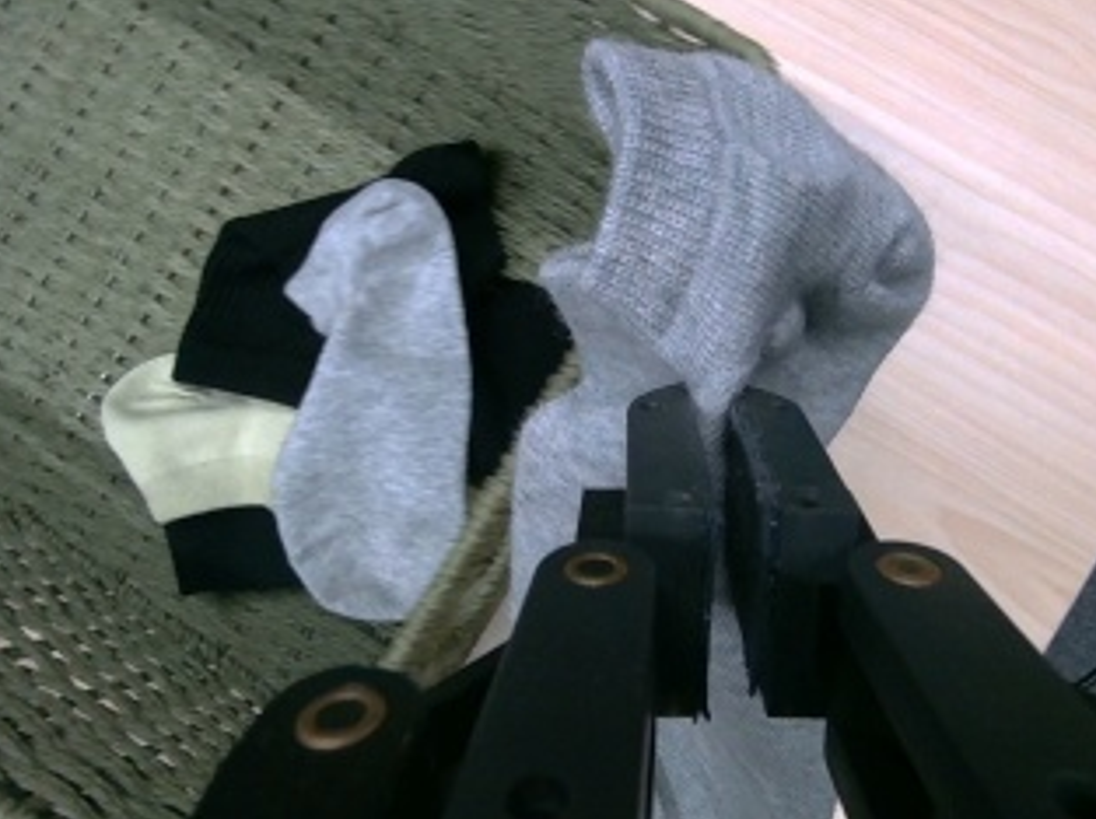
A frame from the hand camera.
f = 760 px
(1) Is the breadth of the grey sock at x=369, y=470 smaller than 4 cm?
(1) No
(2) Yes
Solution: 1
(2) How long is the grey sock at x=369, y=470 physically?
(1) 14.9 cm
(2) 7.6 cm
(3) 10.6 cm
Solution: 1
